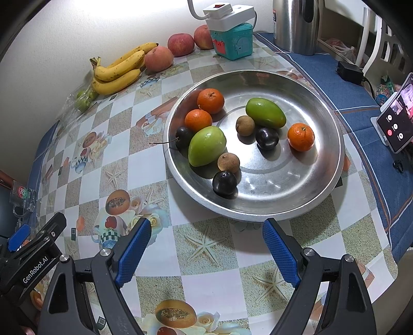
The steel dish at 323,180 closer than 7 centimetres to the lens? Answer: Nope.
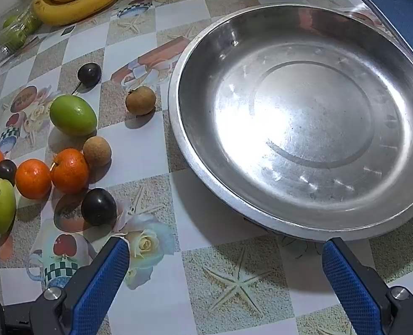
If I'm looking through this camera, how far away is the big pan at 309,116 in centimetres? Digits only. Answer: 20.3
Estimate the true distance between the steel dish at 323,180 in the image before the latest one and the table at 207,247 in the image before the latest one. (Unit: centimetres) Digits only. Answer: 15.1
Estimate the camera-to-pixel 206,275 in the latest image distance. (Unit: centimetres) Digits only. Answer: 16.6
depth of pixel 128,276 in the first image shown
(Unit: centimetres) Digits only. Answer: 6.4
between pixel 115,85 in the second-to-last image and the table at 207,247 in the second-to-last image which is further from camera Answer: pixel 115,85 in the second-to-last image
